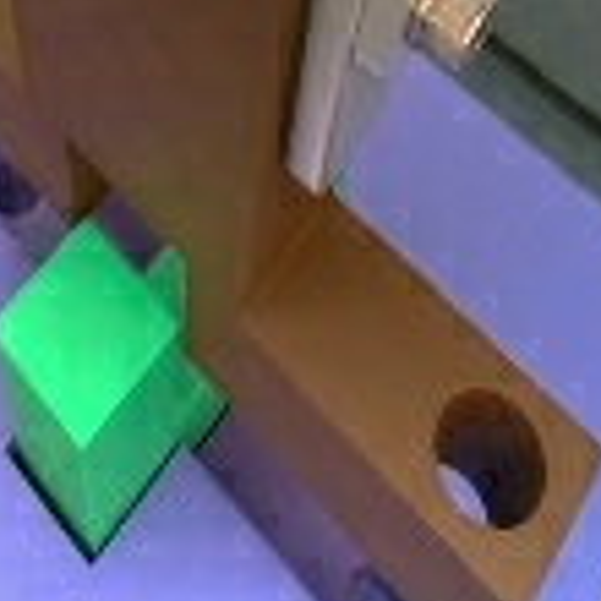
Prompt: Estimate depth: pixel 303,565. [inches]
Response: 9.8 inches.

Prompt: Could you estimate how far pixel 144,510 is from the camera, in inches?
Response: 8.9 inches.

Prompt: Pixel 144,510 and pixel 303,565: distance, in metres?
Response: 0.049 metres.

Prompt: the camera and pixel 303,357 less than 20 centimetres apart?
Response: Yes.

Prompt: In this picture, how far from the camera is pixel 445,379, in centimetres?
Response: 16.9 centimetres.

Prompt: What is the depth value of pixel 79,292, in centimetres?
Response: 18.6 centimetres.

